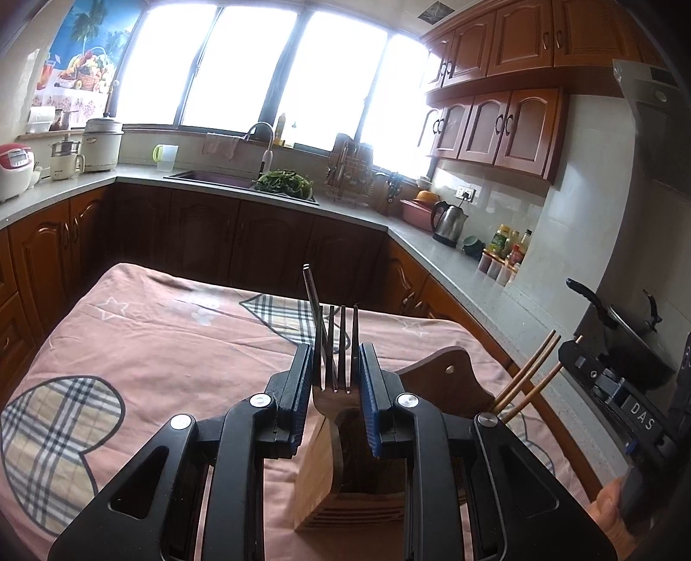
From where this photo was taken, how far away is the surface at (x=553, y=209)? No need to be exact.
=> The depth is 0.68 m.
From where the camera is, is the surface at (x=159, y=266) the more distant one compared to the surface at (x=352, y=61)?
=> no
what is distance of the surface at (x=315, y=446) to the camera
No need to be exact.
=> It's roughly 0.16 m from the lens.
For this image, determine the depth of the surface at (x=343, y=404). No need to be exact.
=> About 0.11 m.
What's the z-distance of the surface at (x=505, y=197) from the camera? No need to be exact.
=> 1.17 m from the camera.
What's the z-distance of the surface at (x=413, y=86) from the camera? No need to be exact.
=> Somewhere near 1.54 m.
